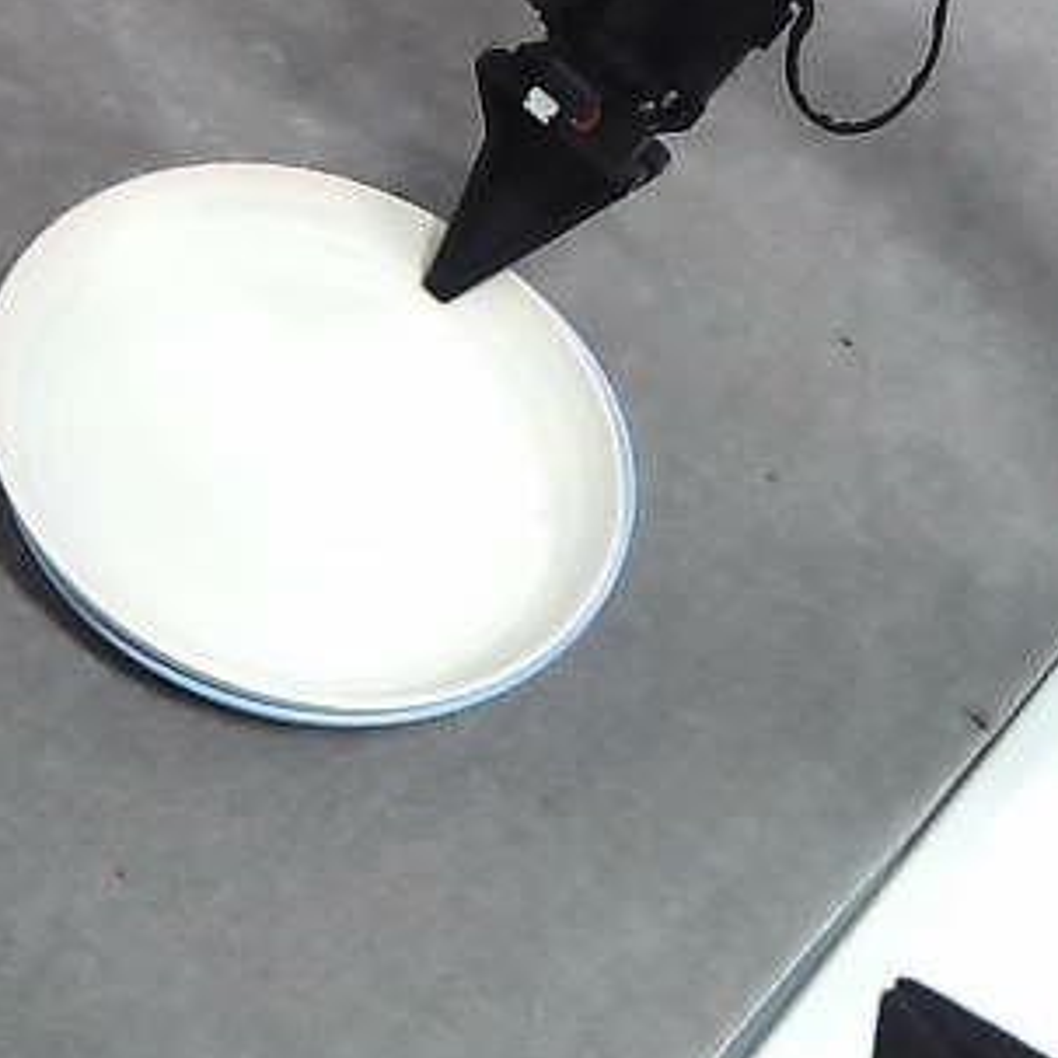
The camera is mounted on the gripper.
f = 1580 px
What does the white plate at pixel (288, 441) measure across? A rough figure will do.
21 centimeters
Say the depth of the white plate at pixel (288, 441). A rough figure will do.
51 centimeters
